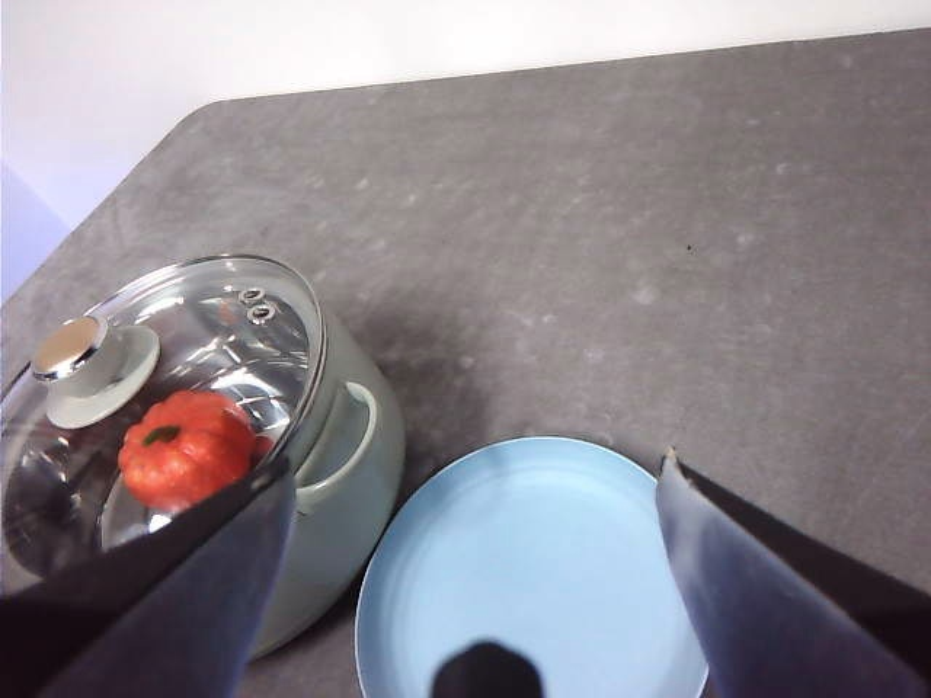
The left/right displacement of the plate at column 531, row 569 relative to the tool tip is 3.3 centimeters to the right.
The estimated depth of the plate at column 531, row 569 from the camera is 39.1 centimeters.
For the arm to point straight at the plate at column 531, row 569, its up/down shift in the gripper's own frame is 19.2 centimeters down.
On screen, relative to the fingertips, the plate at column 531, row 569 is lower.
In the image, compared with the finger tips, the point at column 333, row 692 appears lower.
